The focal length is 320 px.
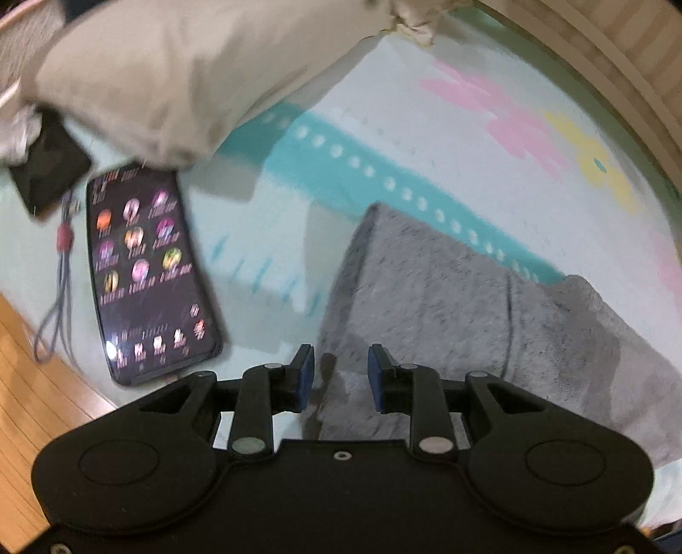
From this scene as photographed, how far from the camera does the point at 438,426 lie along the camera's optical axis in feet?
0.22

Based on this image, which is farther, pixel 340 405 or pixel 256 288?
pixel 256 288

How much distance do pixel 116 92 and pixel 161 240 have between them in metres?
0.12

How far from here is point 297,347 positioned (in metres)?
0.19

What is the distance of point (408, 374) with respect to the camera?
0.10 m

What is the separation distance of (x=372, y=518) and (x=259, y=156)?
0.25 metres

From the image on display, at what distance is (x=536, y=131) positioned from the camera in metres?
0.42

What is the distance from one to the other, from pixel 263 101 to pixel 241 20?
8.0cm

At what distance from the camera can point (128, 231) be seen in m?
0.18

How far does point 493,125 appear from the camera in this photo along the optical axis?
1.235ft

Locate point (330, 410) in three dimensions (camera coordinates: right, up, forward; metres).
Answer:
(-0.006, -0.065, 0.153)

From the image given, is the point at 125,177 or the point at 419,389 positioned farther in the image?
the point at 125,177

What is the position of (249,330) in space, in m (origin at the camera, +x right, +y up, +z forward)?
(-0.057, -0.029, 0.186)

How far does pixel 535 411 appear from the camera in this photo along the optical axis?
0.07 meters

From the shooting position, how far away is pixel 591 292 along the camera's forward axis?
0.26 metres

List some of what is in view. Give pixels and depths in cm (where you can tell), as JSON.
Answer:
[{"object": "beige pillow", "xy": [178, 73], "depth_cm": 15.7}, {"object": "dark case", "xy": [46, 171]}, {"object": "pale flowered sheet", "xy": [384, 111], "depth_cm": 30.8}, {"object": "lit phone", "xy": [144, 273], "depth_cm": 17.2}]

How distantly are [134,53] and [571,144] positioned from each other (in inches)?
27.00

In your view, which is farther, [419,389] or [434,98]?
[434,98]
